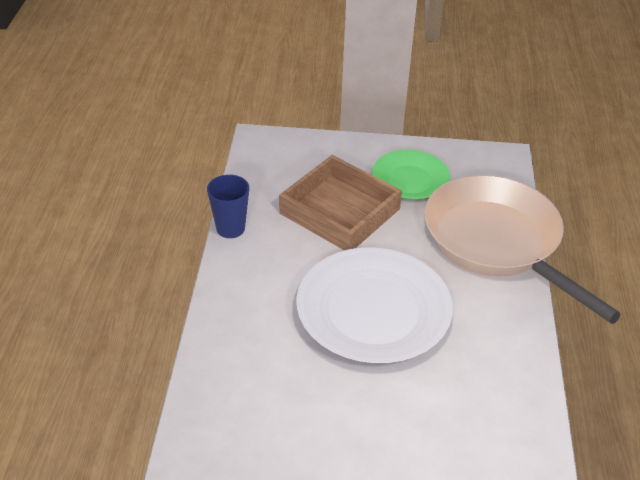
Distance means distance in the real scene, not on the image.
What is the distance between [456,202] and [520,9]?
2.510 meters

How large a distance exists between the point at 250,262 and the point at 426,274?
0.980 feet

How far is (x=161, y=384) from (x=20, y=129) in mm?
1288

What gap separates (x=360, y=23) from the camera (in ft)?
8.421

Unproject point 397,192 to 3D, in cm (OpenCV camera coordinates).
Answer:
(13.9, -8.5, 158.1)

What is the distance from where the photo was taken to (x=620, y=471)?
219.0cm

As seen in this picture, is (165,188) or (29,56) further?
(29,56)

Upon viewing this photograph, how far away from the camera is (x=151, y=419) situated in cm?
226.9

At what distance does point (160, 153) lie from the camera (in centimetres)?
306.7

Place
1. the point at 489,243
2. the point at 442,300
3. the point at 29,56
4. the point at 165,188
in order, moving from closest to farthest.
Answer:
the point at 442,300
the point at 489,243
the point at 165,188
the point at 29,56

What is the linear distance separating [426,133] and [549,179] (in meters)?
0.470

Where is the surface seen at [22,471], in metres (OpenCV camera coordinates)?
(-0.724, 0.563, 2.150)

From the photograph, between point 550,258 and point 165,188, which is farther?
point 165,188

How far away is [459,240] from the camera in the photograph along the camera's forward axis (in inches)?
61.17

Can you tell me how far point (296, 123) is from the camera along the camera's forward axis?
3.213 m

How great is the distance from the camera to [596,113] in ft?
10.837

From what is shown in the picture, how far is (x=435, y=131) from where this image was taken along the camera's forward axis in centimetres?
319.7
